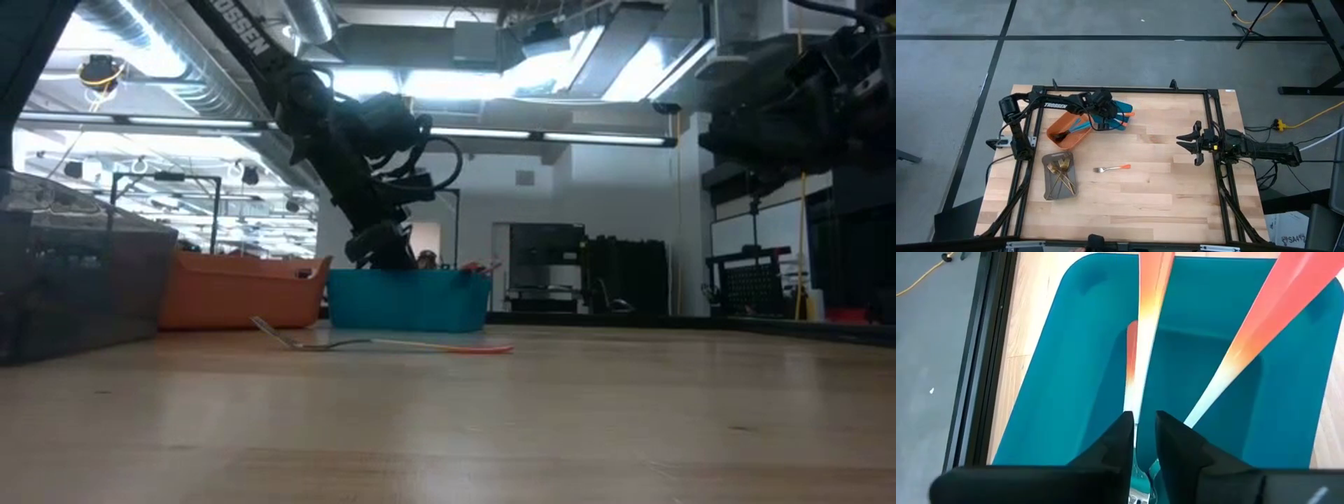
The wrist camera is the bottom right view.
The gripper is lined up with the blue tray at x=1064, y=378 once it moves 46 millimeters to the left and 8 millimeters up.
Looking down the gripper's axis, the fingertips are behind the blue tray at x=1064, y=378 by 37 millimeters.
Depth-wise, along the approach, the orange-handled utensil at x=1140, y=344 lies in front of the fingers by 22 millimeters.
